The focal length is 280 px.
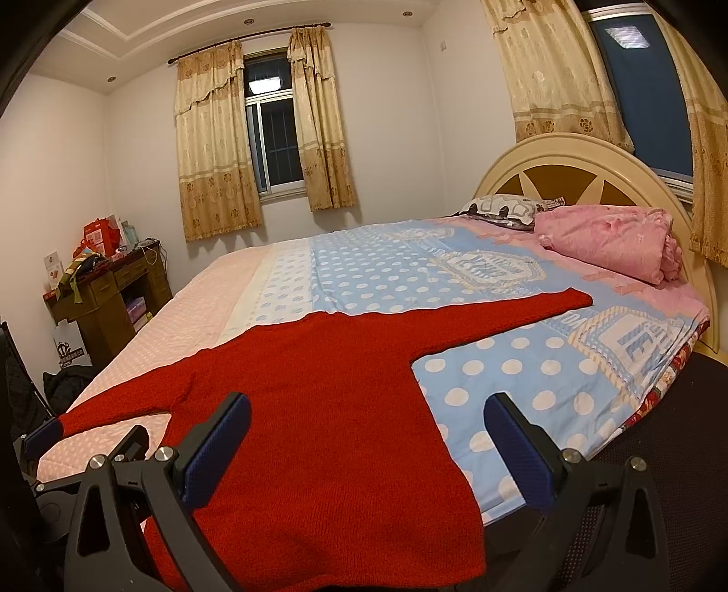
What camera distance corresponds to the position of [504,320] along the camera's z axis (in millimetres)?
449

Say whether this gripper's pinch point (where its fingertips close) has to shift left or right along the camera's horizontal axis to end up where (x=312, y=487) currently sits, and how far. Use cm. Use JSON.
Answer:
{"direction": "left", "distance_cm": 5.3}

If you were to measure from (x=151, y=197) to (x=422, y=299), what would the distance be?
2.71 meters

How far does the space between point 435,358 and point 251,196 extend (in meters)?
2.29

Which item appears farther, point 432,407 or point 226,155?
point 226,155

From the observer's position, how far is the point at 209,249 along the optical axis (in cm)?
225.0

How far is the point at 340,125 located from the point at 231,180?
104.6 cm

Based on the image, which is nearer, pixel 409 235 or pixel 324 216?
pixel 409 235

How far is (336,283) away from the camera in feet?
2.57

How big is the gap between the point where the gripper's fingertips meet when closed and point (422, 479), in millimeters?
158

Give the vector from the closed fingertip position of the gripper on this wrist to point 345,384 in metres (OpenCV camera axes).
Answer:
(-0.029, 0.058, 0.244)

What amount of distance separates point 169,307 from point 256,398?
0.70 metres

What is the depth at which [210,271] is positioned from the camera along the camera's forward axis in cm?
118.8

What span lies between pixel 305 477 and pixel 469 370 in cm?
24.8

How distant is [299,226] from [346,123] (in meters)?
1.06

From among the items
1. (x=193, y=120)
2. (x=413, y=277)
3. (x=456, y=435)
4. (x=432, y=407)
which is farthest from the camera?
(x=193, y=120)

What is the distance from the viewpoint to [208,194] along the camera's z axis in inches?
78.80

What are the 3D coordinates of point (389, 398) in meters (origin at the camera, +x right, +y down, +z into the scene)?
(0.029, 0.104, 0.340)

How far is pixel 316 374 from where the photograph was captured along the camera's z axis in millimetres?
402

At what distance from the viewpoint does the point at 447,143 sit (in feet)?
7.06

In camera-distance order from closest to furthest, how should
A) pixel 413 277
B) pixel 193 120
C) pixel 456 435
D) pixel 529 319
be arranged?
pixel 456 435
pixel 529 319
pixel 413 277
pixel 193 120

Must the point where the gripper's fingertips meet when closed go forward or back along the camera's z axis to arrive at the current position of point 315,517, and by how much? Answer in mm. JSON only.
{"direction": "forward", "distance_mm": 66}

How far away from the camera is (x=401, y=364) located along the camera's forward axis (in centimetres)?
39.9

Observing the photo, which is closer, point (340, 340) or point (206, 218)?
point (340, 340)

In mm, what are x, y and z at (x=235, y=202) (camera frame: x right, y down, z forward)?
(-1125, -964, 2097)

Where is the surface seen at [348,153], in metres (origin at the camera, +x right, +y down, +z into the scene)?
(-0.155, -1.428, 2.200)

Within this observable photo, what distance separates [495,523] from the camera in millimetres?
170
